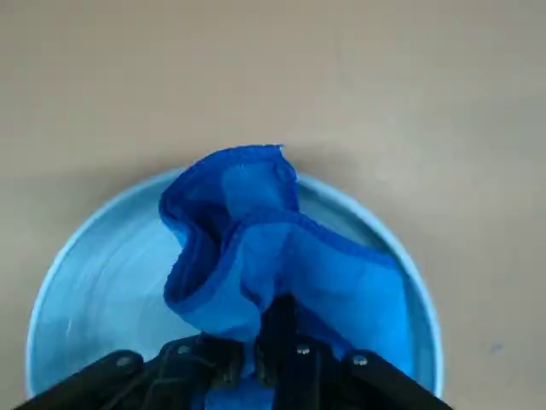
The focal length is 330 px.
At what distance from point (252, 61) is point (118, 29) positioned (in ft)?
0.232

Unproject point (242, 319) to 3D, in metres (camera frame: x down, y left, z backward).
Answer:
(0.038, 0.011, -0.112)

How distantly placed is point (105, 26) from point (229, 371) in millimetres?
173

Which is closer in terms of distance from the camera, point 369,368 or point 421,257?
point 369,368

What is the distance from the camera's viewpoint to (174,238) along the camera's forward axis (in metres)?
0.170

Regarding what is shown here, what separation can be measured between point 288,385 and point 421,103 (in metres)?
0.149

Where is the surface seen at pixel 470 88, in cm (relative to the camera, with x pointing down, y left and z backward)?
(-6.1, -9.9, -16.6)

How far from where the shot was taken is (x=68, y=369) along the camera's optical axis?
168 millimetres

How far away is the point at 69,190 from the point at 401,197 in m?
0.176

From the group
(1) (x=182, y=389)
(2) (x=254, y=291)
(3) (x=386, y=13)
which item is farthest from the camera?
(3) (x=386, y=13)

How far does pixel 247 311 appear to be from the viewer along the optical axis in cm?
11.3

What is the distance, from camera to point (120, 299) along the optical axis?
0.172m

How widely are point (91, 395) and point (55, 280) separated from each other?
9.8 cm

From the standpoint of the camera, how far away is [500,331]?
177 mm

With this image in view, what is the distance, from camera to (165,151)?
0.172 m

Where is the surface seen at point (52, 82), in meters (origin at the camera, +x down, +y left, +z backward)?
(-0.065, 0.116, -0.170)

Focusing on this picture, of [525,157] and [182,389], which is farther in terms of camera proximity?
[525,157]

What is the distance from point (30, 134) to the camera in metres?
0.172

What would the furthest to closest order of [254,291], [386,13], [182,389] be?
[386,13], [254,291], [182,389]

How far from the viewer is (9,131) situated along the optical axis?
172mm

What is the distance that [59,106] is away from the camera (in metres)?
0.171

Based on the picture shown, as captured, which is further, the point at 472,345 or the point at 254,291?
the point at 472,345

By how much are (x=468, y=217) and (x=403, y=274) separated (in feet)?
0.173
